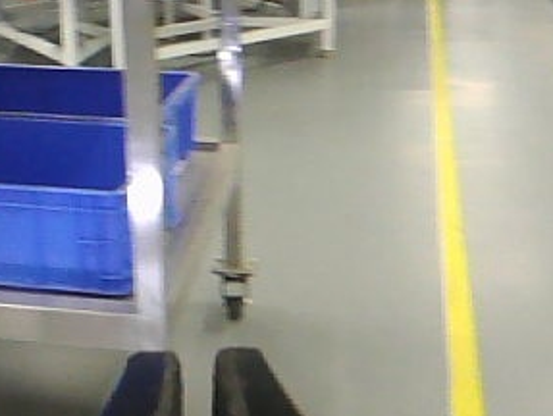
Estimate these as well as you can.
**Question:** Which is at a greater distance from the camera, the spot at x=39, y=395 or the spot at x=519, y=106? Tell me briefly.
**Answer:** The farther one is the spot at x=519, y=106.

**Question:** Distance from camera to the spot at x=432, y=205: does it exceed 1 m? (Y/N)
**Answer:** Y

**Question:** Judging from the image, how far is the spot at x=519, y=106 from the spot at x=405, y=235? No need to be exact. Tell me briefly.
**Answer:** The distance is about 1.3 m.

**Question:** Can you tell if the spot at x=232, y=234 is more than 4.3 m away from the camera? (Y/N)
**Answer:** N

